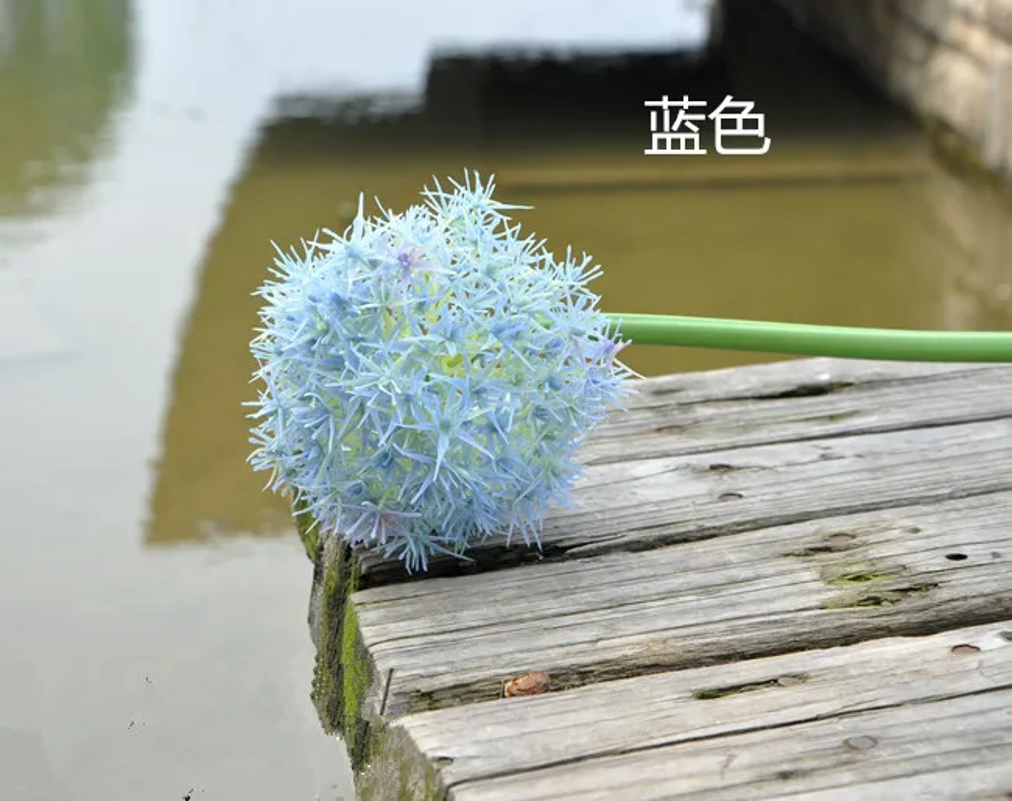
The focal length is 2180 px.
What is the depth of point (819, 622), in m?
0.589
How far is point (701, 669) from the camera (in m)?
0.567
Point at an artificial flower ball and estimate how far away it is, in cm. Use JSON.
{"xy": [432, 377], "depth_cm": 56.5}
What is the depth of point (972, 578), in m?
0.609
